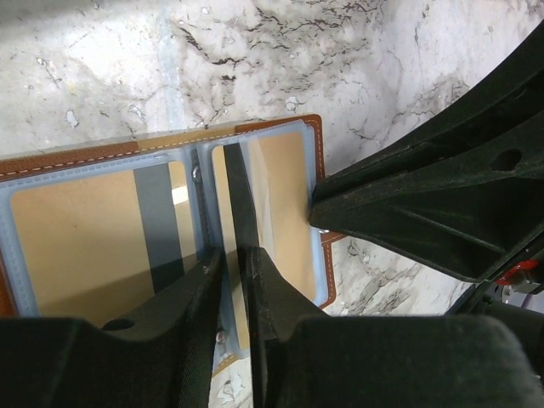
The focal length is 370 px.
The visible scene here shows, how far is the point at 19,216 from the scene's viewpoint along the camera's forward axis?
0.098 meters

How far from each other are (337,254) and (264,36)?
0.125 metres

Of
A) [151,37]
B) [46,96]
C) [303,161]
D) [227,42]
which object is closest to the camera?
[46,96]

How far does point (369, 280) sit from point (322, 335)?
0.230 meters

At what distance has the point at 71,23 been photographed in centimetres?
10.5

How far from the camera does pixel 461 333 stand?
0.110 feet

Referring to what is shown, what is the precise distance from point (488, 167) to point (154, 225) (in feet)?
0.390

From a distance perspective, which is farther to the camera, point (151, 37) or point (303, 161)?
point (303, 161)

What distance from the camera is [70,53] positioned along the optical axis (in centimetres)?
10.6

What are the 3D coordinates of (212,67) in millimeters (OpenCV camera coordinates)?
(-23, -53, 142)

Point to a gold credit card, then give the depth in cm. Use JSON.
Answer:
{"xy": [76, 246], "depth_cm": 11.0}

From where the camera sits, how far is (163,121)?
0.130m

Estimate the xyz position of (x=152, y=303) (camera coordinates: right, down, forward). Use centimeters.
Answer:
(-2.9, 2.4, 8.7)

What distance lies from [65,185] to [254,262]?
63 millimetres

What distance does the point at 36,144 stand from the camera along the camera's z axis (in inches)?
4.05

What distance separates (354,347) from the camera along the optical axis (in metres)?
0.032

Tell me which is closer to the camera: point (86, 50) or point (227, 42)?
point (86, 50)

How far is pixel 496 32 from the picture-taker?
362mm
